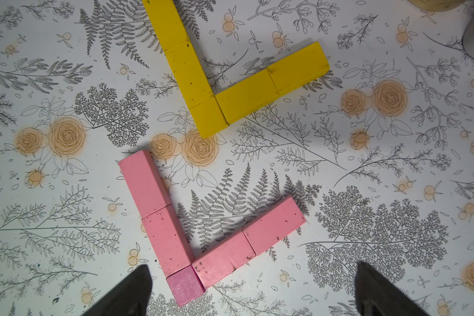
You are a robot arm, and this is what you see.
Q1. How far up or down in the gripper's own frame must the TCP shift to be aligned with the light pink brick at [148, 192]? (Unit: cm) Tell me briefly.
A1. Shift 3.8 cm down.

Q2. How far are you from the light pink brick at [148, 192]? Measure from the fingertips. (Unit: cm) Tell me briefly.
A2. It's 16.0 cm.

